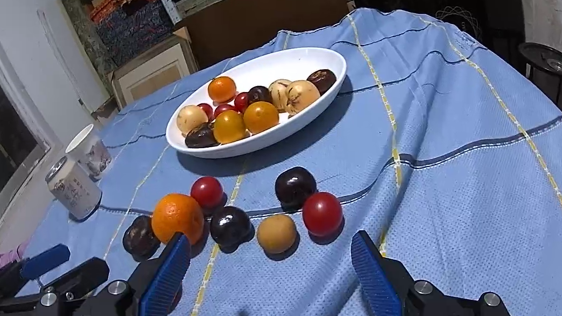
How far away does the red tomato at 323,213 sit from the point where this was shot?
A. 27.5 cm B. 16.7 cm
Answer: B
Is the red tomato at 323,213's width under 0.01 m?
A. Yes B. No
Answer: B
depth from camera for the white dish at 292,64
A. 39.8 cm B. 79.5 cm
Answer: A
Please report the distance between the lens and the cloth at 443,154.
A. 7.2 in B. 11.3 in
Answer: A
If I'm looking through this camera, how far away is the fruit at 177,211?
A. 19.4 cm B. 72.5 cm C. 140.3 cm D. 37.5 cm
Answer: A
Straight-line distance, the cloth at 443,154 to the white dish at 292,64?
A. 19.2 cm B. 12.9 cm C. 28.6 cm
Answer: C
